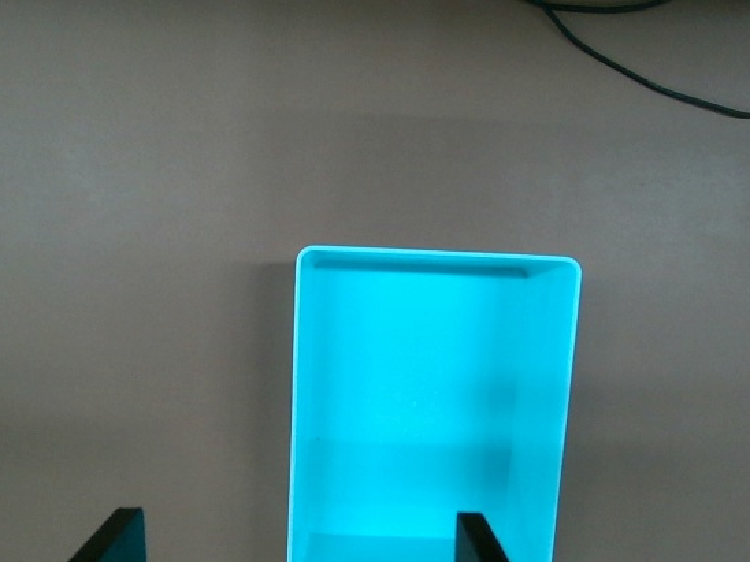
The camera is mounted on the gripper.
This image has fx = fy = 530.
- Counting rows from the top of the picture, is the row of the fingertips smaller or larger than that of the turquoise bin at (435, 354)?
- larger
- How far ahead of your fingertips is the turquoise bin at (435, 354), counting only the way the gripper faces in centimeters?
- ~39.3 centimetres
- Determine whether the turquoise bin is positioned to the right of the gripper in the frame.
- yes
